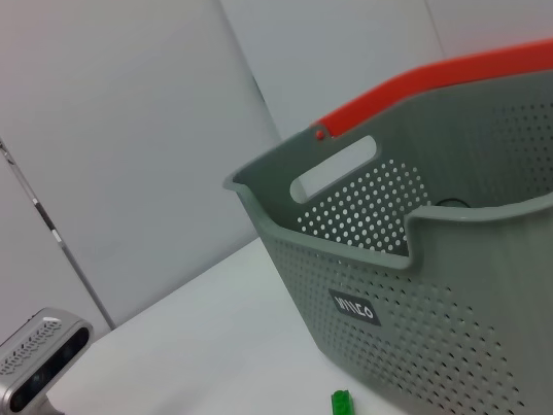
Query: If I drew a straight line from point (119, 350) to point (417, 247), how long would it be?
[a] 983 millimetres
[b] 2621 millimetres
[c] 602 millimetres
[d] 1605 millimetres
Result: [c] 602 millimetres
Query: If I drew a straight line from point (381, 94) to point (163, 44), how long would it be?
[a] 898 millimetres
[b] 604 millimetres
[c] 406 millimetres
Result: [c] 406 millimetres
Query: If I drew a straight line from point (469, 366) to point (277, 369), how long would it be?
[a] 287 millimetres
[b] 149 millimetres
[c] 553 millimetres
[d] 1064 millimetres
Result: [a] 287 millimetres
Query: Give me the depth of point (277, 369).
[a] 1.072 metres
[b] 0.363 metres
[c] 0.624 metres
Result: [c] 0.624 metres
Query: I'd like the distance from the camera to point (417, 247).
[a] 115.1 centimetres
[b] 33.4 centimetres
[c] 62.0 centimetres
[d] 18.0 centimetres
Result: [b] 33.4 centimetres
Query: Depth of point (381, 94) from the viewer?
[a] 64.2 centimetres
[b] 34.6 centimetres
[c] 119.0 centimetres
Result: [a] 64.2 centimetres
